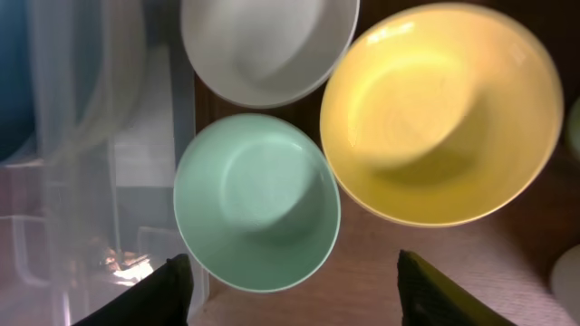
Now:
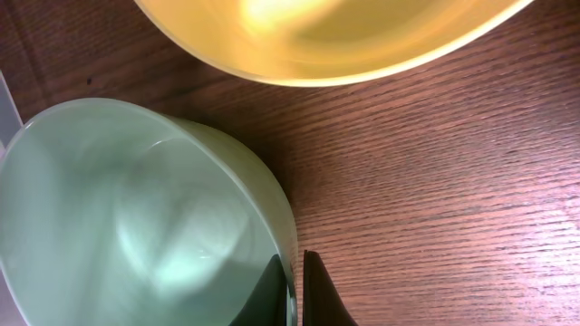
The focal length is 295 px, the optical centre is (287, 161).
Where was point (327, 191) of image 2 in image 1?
[366, 250]
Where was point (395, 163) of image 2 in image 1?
[405, 246]
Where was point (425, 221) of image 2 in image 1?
hidden
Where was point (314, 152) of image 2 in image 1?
[365, 228]
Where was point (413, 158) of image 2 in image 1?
[415, 247]
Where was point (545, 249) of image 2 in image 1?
hidden
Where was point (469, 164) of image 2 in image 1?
[441, 258]
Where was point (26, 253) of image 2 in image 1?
[189, 238]
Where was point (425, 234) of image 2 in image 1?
hidden
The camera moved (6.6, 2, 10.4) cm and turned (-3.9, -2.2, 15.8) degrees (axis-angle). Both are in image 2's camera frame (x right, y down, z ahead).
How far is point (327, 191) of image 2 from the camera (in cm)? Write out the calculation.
Same point in image 1: (366, 250)
Lens distortion: small
With the camera's turn undone = (366, 250) rotated by (3.9, 2.2, -15.8) degrees = (395, 204)
Parallax in x = 395 - 327 = 68 px
Pixels from centre = 395 - 287 = 108 px
Depth = (focal length * move right - pixels from centre * move ahead) / parallax = (295 * 6.6 - 108 * 10.4) / 68 = (1947 - 1123.2) / 68 = 823.8 / 68 = 12.1 cm
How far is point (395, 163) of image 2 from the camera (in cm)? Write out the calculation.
Same point in image 1: (405, 246)
Lens distortion: small
With the camera's turn undone = (405, 246) rotated by (3.9, 2.2, -15.8) degrees = (433, 189)
Parallax in x = 433 - 395 = 38 px
Pixels from centre = 433 - 287 = 146 px
Depth = (focal length * move right - pixels from centre * move ahead) / parallax = (295 * 6.6 - 146 * 10.4) / 38 = (1947 - 1518.4) / 38 = 428.6 / 38 = 11.3 cm
